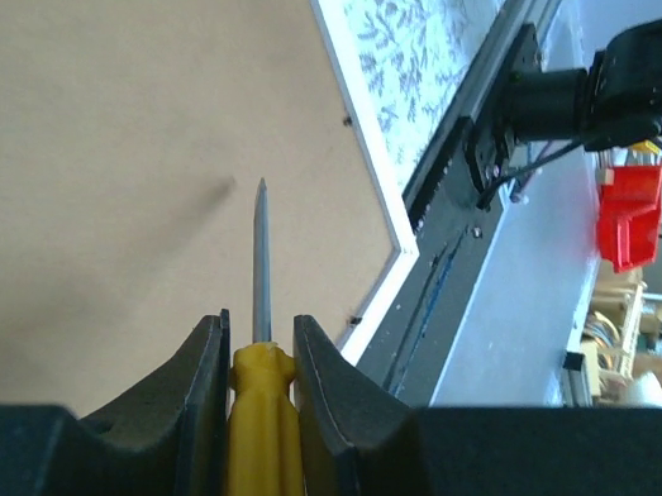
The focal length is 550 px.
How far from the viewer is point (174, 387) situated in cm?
8.8

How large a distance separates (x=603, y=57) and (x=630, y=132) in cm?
8.2

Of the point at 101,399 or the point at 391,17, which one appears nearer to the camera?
the point at 101,399

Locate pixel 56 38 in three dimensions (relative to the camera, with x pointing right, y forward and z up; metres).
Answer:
(-0.081, 0.153, 0.062)

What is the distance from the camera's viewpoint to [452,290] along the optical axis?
464 mm

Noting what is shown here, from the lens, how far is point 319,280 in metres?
0.276

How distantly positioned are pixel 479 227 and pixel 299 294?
0.936 ft

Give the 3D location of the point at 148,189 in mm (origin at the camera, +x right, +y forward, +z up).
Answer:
(-64, 185, 21)

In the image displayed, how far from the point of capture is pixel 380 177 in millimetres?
314

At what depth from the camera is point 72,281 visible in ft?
0.537

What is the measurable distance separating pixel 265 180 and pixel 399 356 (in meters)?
0.205

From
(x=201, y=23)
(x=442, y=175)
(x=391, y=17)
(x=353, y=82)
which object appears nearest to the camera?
(x=201, y=23)

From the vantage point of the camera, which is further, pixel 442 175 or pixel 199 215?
pixel 442 175

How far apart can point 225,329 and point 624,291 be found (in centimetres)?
408.5

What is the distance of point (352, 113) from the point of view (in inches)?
11.39

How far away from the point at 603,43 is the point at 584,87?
366 millimetres

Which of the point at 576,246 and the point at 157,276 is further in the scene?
the point at 576,246

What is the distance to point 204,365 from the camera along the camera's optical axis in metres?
0.100

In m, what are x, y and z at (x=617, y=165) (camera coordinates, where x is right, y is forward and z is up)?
(0.521, 1.058, 0.152)

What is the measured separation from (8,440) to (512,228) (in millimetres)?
595

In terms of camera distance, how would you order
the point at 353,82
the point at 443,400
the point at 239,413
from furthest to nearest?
the point at 443,400 → the point at 353,82 → the point at 239,413

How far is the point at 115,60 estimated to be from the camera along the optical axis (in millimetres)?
170

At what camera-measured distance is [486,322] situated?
0.545 meters
